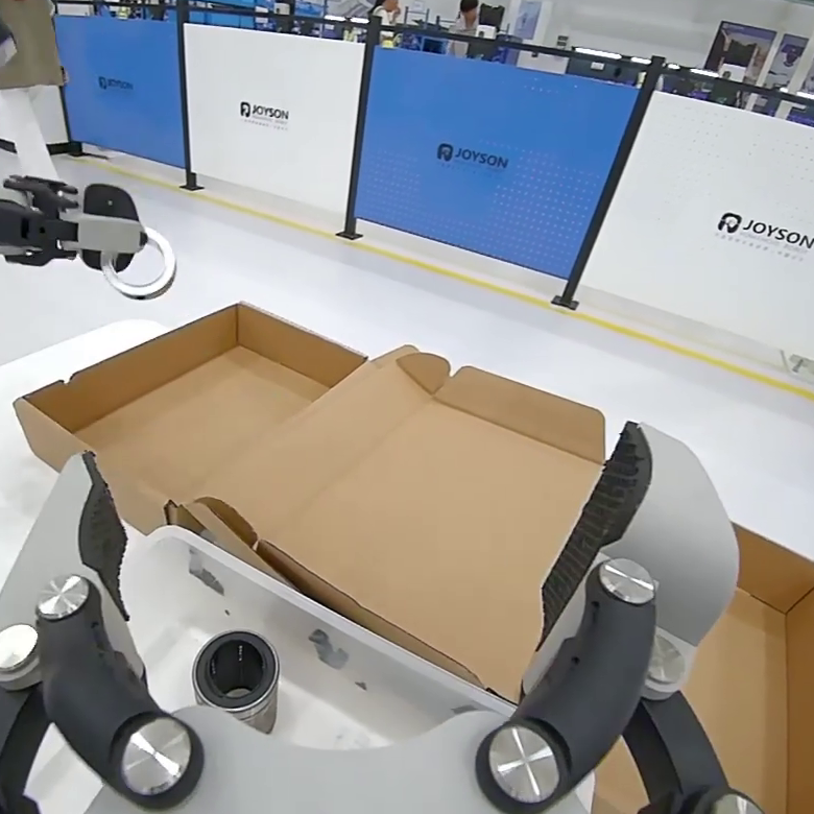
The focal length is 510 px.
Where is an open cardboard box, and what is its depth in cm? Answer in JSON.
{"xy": [367, 500], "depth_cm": 45.8}
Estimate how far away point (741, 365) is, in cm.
248.1
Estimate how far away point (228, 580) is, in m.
0.346
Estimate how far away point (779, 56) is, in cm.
317.0
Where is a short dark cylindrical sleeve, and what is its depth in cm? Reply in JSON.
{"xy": [233, 683], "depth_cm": 32.1}
